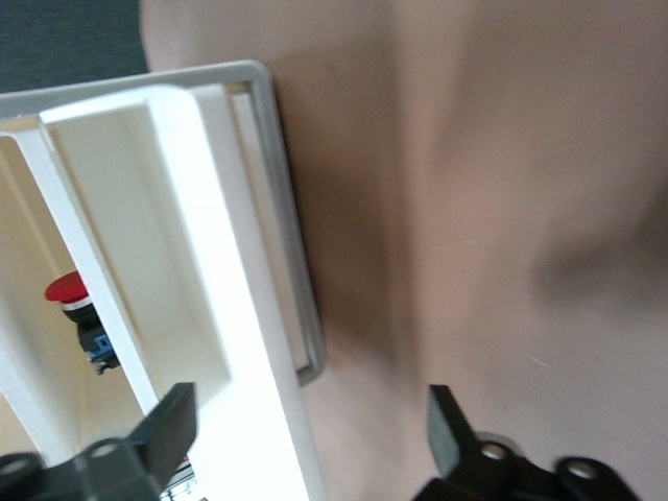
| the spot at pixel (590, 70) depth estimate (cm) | 12 |
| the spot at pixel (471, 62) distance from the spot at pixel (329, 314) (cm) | 24 |
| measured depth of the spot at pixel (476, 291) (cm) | 19 |
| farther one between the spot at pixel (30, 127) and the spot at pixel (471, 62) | spot at pixel (30, 127) |
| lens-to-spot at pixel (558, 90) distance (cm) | 13 |
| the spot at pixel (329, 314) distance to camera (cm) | 35 |
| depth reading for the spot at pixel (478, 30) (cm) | 15 |
